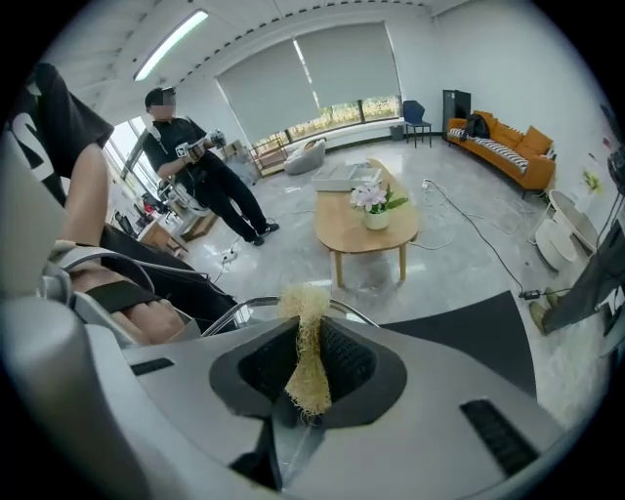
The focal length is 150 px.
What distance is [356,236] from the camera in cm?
59.9

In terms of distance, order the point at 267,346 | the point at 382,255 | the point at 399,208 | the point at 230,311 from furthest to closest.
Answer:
the point at 382,255, the point at 399,208, the point at 230,311, the point at 267,346

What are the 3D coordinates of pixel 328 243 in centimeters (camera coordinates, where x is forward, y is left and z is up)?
(62.3, -6.8, 1.4)

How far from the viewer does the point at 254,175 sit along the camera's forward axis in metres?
3.015

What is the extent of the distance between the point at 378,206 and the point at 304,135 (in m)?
3.344

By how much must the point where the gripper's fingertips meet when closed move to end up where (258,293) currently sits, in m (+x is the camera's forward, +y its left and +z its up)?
(1.064, 0.450, -0.340)

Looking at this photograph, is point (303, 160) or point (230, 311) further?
point (303, 160)

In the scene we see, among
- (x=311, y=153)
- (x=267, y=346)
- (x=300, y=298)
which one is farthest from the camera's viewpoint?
(x=311, y=153)

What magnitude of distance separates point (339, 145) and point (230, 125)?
2.502 m

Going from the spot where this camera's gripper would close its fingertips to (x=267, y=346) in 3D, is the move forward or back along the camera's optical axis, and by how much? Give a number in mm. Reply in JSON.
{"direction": "back", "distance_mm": 42}

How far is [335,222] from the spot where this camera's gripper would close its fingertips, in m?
0.627

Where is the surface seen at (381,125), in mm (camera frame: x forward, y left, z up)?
(2330, -1394, 2467)

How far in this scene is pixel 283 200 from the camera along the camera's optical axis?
2.029 metres

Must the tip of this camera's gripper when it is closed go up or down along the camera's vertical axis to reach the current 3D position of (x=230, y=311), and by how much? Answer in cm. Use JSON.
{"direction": "down", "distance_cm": 3.5}

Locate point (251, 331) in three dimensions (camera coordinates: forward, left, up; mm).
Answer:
(70, 33, -46)

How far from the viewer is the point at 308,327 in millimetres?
95

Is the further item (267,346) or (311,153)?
(311,153)

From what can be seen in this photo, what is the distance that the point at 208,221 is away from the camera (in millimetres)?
2398

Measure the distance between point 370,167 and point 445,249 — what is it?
0.806m

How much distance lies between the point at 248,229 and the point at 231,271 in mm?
482

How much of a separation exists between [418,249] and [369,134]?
9.401 ft

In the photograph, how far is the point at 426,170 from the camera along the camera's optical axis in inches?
59.30

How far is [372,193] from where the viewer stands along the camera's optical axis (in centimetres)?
49.2

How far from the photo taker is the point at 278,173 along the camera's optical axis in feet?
9.683

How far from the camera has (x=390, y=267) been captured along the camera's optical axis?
94.5cm

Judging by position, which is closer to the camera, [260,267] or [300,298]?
[300,298]

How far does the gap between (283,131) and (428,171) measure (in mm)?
2966
